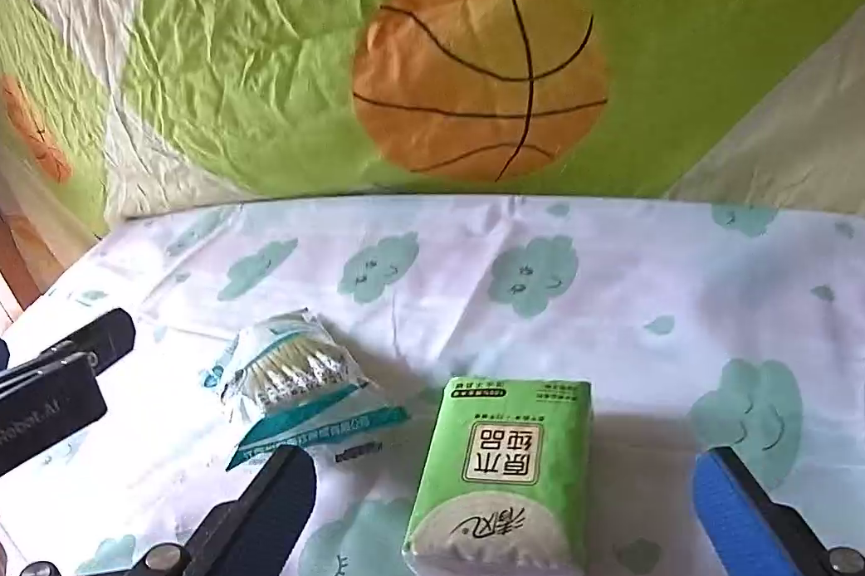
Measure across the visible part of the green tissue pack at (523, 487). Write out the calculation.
Real span ≈ 4.8 cm
Edge pixels: (420, 482), (585, 490)
Span in pixels = √((585 - 420)² + (490 - 482)²) = 165 px
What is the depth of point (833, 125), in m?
0.235
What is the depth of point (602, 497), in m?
0.157
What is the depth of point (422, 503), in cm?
13.8
